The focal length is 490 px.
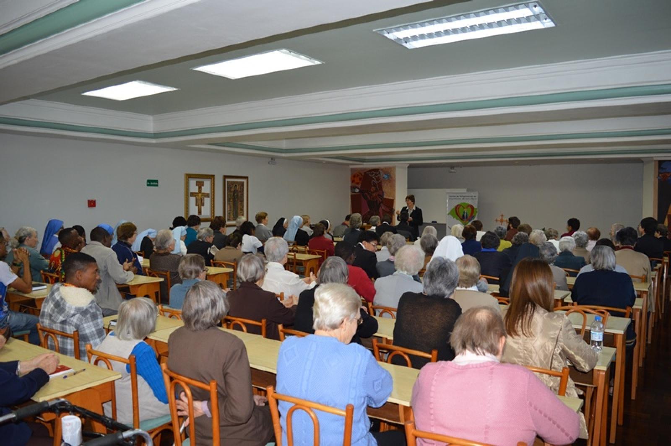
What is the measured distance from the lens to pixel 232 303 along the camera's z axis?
339 cm

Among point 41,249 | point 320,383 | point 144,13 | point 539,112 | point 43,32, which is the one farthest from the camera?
point 41,249

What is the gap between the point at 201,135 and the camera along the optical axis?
783cm

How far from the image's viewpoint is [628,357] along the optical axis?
4852 mm

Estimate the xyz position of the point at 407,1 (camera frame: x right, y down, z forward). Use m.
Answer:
(0.37, -1.14, 2.54)

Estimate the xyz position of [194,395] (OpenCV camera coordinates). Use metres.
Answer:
(-0.64, 0.78, 2.24)

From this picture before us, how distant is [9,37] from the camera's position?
11.4 ft

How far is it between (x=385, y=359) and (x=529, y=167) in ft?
42.2

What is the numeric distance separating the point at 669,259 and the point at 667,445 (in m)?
7.73

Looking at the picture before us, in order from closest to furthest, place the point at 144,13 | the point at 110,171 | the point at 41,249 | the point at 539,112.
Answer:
the point at 144,13
the point at 539,112
the point at 41,249
the point at 110,171

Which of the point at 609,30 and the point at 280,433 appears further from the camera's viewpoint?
the point at 609,30

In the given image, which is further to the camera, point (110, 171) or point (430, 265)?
point (110, 171)

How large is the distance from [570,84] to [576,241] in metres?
2.49

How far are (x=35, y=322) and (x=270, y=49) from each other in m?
3.01

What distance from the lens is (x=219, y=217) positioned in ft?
26.5

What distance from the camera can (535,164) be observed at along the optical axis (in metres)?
14.6

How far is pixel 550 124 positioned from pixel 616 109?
10.4 feet

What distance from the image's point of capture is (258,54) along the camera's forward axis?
4461 mm

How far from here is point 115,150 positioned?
8.81m

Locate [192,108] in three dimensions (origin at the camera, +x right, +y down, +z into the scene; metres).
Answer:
(-2.18, -1.75, 7.50)

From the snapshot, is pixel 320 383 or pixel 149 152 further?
pixel 149 152

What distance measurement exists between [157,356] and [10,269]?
1606 mm

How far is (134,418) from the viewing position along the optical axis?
2.41m
